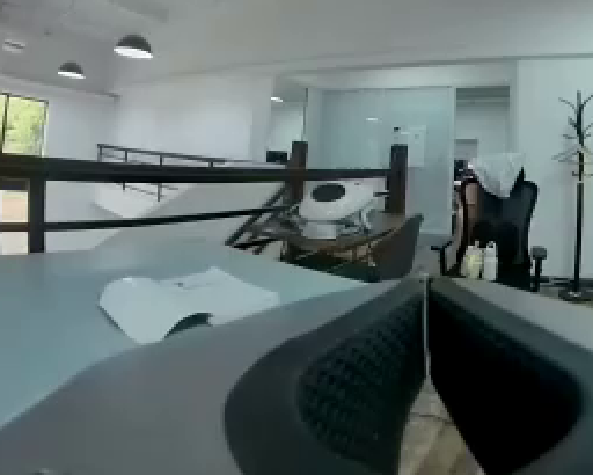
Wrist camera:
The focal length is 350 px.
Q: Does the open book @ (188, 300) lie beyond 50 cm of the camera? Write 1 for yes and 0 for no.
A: 1
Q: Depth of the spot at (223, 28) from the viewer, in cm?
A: about 502 cm
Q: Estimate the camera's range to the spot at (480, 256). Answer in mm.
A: about 1892 mm
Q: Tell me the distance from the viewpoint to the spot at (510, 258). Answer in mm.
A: about 2001 mm
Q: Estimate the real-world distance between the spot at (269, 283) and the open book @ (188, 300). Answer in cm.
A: about 24 cm
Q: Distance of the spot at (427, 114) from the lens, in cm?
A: about 504 cm
